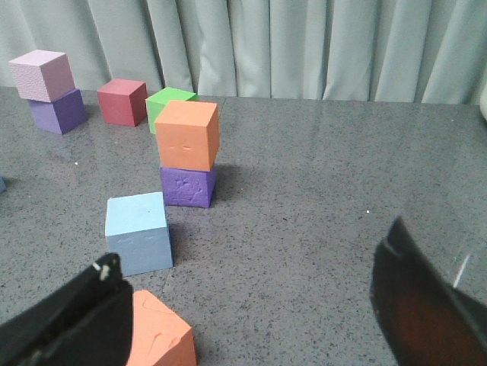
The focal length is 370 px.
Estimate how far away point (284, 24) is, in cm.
67.0
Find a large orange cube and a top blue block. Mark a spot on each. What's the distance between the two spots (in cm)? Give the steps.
Large orange cube: at (186, 125), depth ≈ 41.8 cm
Top blue block: at (131, 213), depth ≈ 38.9 cm
Gap across the image ≈ 10.9 cm
Depth gap = 41.8 - 38.9 = 2.9 cm
Total distance = √(gap across the image² + depth gap²) = √(10.9² + 2.9²) = 11.3 cm
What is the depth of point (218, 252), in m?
0.426
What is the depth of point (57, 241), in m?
0.441
